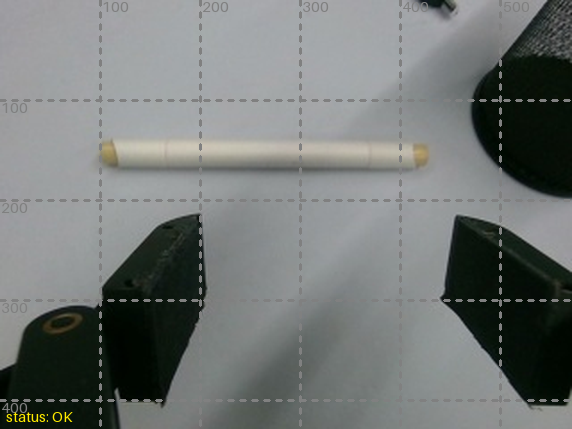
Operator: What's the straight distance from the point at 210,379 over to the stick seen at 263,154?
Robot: Approx. 96 millimetres.
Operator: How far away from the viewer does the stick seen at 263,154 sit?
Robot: Approx. 174 millimetres.
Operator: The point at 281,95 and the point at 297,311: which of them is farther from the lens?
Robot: The point at 281,95.
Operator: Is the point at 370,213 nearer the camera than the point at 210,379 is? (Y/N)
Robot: N.
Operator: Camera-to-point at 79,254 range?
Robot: Approx. 165 millimetres.
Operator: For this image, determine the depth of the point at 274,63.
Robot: Approx. 205 millimetres.
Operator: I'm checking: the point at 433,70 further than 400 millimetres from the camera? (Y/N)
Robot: N.
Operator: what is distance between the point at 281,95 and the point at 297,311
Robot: Approx. 108 millimetres.
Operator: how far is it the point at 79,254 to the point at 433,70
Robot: Approx. 198 millimetres.
